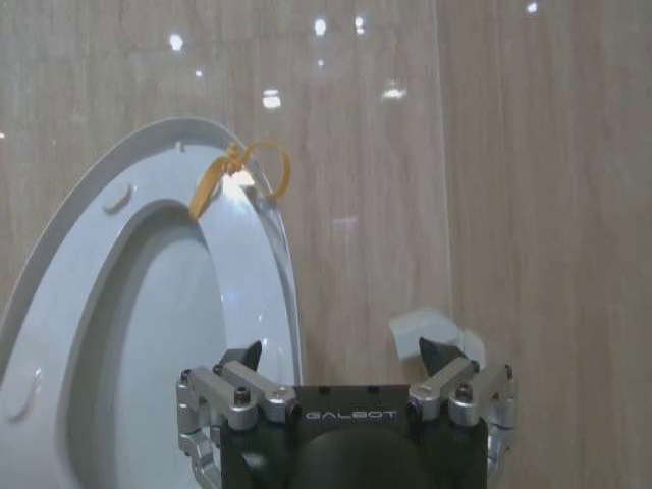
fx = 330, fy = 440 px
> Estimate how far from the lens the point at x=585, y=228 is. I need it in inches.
around 12.8 in
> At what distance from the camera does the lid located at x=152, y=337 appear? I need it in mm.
around 448 mm
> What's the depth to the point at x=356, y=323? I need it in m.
around 0.716 m
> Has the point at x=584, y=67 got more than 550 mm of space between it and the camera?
no
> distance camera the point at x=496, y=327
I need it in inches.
around 20.3 in
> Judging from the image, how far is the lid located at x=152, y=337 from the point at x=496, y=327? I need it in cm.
around 50.5 cm
